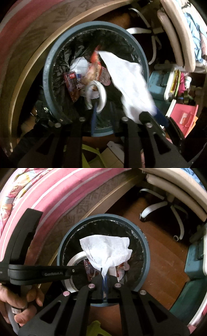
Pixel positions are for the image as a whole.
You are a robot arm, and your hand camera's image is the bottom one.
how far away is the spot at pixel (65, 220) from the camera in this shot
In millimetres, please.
194 millimetres or so.

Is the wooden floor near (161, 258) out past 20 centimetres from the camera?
yes

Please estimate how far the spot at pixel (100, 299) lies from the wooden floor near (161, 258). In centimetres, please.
50.8 centimetres or so.

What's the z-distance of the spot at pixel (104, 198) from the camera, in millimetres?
Looks like 255 millimetres.

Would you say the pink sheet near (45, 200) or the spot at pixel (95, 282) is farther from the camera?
The pink sheet near (45, 200), it's more distant.

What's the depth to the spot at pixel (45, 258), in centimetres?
It's 20.1 centimetres away.

